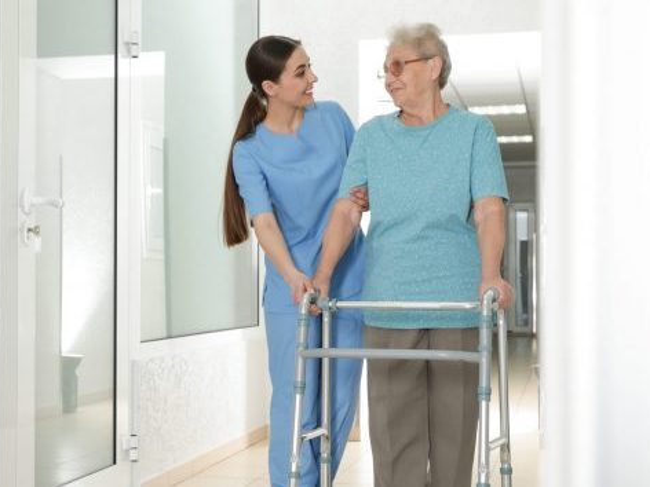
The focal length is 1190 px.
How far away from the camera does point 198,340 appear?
4.80 metres

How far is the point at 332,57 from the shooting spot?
18.3 feet

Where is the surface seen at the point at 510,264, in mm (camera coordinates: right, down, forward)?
(2936, 339, 19045)

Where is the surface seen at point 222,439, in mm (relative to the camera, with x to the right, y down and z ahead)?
(-438, 838, 5054)

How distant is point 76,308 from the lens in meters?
3.65

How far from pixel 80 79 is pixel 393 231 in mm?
1464

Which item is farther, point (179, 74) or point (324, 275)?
point (179, 74)

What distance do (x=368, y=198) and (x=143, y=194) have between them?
68.4 inches

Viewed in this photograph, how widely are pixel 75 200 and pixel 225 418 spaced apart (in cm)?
175

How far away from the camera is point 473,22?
17.7ft

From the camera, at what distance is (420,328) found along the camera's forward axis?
264cm

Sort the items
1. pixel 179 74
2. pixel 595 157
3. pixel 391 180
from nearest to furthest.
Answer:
pixel 595 157 < pixel 391 180 < pixel 179 74

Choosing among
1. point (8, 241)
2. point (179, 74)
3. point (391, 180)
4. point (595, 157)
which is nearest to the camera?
point (595, 157)

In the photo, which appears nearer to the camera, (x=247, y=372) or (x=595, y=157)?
(x=595, y=157)

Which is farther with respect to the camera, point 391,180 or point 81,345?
point 81,345

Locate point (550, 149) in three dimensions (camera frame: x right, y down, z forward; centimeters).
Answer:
(5, -2, 27)

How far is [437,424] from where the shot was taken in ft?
8.73

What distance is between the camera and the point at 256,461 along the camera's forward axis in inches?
197

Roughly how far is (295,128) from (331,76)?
8.52 ft

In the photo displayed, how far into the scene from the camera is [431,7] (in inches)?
214

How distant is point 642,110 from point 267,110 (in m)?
2.81

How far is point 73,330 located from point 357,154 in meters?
1.35

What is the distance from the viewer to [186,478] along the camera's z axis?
4579mm
